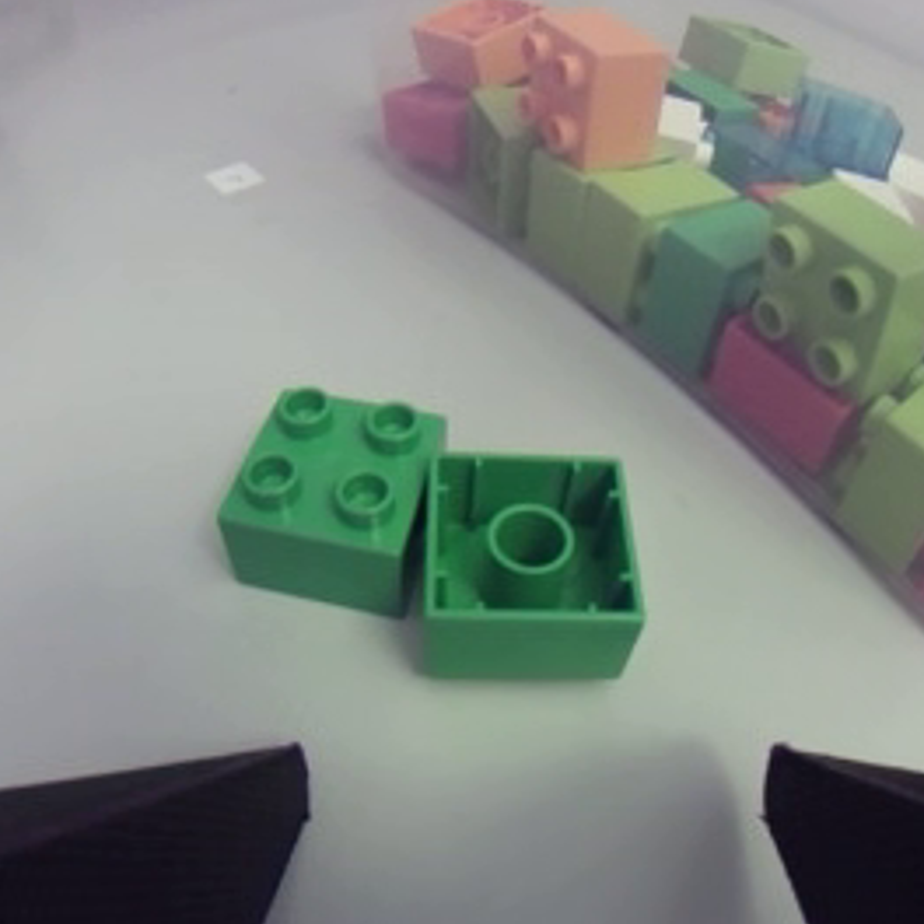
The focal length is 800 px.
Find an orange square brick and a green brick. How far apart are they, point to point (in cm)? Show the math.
Orange square brick: pixel (596, 61), depth ~ 13.7 cm
Green brick: pixel (323, 495), depth ~ 12.6 cm
Offset across the image ~ 10.1 cm
Depth offset = 13.7 - 12.6 = 1.1 cm
Total distance = sqrt(offset across the image**2 + depth offset**2) = sqrt(10.1**2 + 1.1**2) = 10.2 cm
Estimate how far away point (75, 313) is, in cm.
17.4
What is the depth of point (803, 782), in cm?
10.2
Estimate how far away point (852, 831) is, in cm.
8.7
